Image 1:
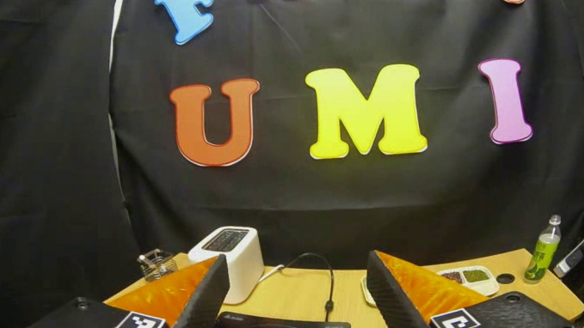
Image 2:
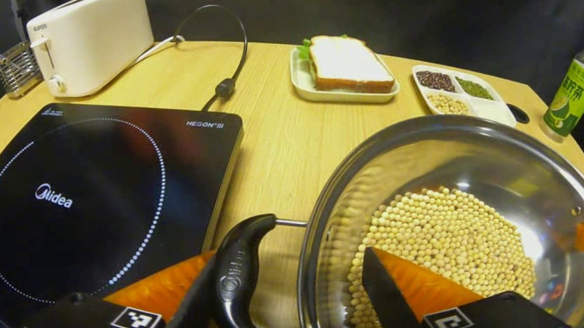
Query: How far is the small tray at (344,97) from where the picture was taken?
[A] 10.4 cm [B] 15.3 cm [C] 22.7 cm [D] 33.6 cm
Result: D
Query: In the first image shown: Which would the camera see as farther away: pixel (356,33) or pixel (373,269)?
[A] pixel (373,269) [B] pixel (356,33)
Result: B
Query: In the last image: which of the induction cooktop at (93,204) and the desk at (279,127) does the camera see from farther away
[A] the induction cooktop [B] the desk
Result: B
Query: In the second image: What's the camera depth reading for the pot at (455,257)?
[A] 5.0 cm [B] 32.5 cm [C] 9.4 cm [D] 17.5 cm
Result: D
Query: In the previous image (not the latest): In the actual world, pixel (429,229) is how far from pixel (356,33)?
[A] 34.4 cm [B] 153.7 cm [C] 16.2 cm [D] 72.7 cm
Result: D
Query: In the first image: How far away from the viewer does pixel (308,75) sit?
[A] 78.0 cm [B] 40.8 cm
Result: A
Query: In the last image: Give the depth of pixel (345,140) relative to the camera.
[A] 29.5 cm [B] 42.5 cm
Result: A
